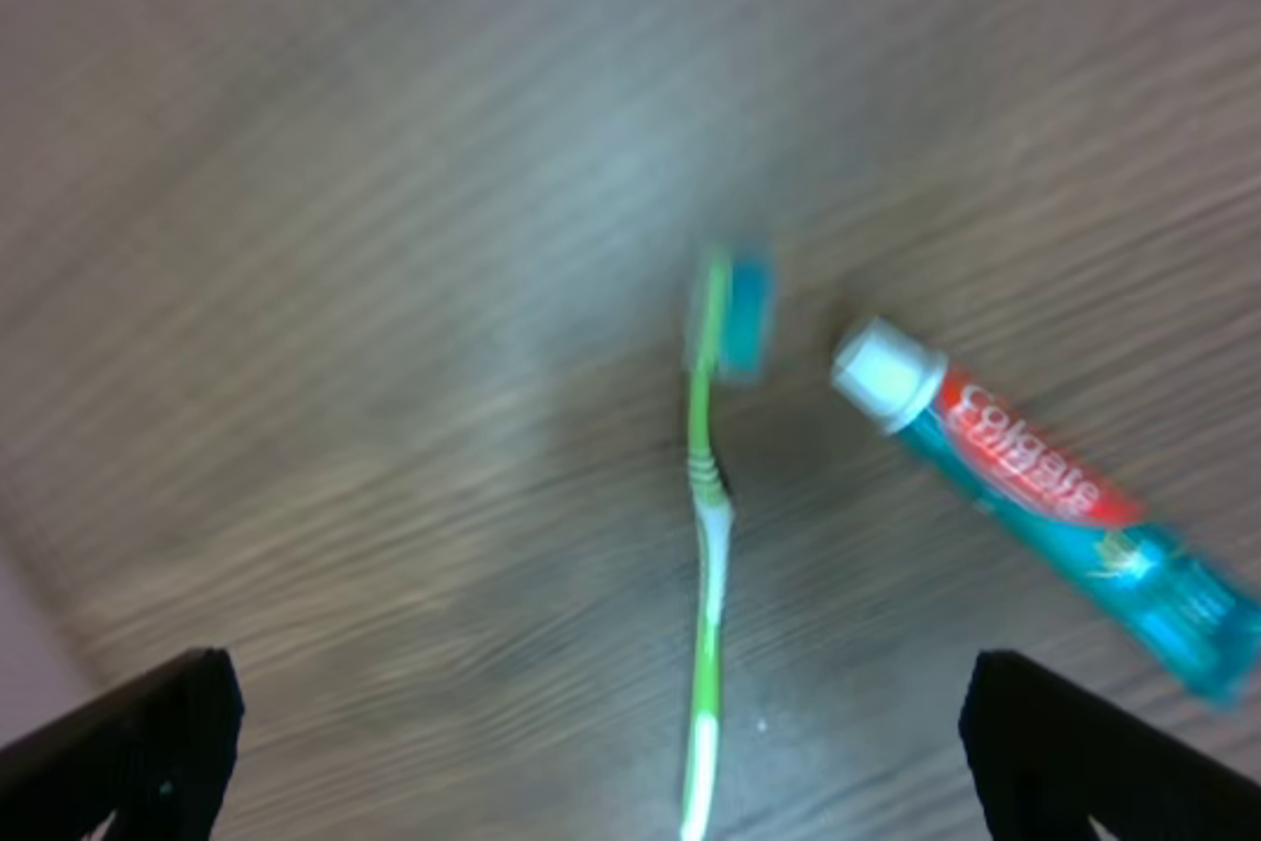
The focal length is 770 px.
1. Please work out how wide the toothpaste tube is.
~2.8 centimetres.
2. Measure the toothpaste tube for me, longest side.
~14.4 centimetres.
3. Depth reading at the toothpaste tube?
~21.1 centimetres.
